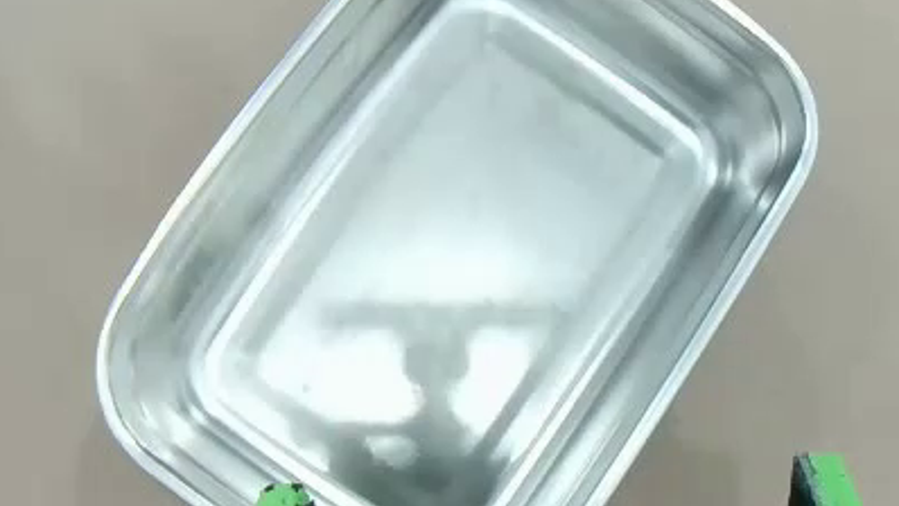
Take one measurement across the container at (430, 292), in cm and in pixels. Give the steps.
True span ≈ 13.5 cm
Edge pixels: (245, 109), (672, 396)
Apparent span = √((672 − 245)² + (396 − 109)²) = 514 px
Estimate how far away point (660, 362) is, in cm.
23.3
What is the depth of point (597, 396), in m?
0.251
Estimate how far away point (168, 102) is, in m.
0.240
